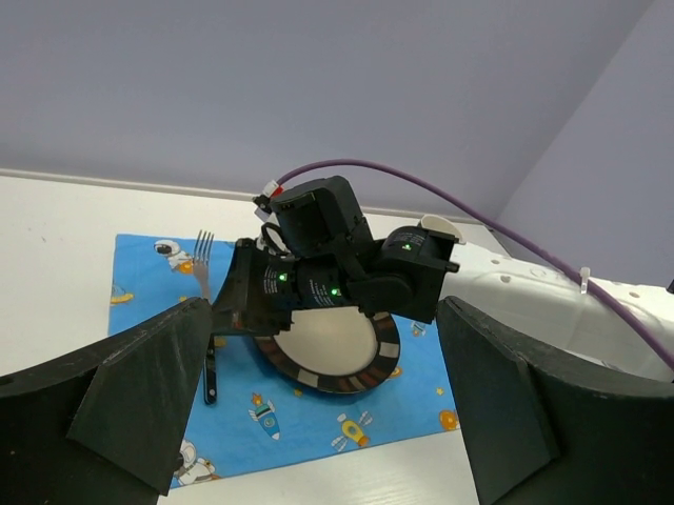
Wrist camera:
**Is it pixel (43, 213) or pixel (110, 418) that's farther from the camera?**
pixel (43, 213)

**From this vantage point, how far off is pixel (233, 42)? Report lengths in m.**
approx. 0.599 metres

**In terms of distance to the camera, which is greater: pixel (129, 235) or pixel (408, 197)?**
pixel (408, 197)

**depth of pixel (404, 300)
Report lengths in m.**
approx. 0.337 metres

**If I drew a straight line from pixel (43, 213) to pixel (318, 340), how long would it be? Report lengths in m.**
approx. 0.428 metres

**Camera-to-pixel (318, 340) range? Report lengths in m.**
approx. 0.568 metres

